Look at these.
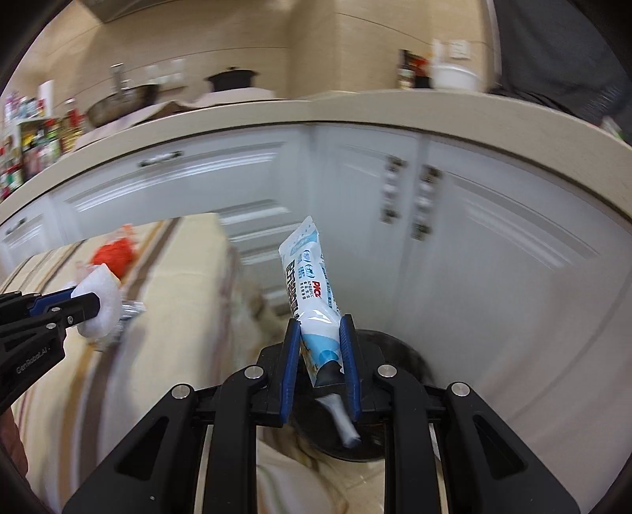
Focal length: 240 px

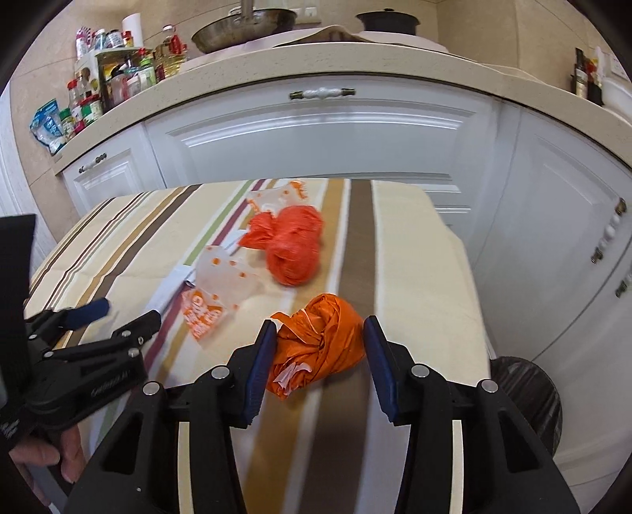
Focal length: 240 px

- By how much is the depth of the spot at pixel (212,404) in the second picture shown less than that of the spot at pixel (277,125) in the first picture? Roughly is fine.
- 51 cm.
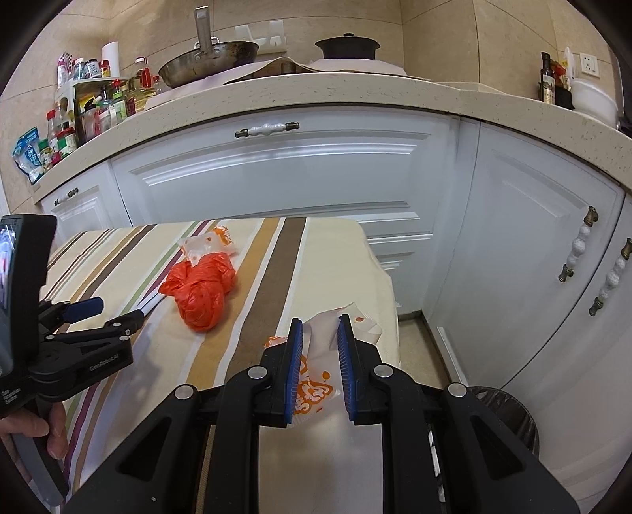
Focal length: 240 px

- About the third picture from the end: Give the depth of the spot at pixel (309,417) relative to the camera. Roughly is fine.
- Approx. 38 cm.
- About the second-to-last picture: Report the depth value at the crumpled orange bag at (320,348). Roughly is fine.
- Approx. 11 cm.
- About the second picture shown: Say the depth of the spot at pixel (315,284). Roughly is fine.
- Approx. 19 cm.
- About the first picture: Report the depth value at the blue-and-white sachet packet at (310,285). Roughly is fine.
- Approx. 15 cm.
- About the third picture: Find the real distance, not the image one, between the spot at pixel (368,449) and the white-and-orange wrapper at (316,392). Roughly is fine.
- Approx. 5 cm.
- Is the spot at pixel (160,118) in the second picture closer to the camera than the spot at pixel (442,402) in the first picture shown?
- No.
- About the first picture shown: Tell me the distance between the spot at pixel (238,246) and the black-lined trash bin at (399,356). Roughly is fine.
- Approx. 55 cm.
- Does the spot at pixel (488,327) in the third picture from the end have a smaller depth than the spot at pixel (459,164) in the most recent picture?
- Yes.
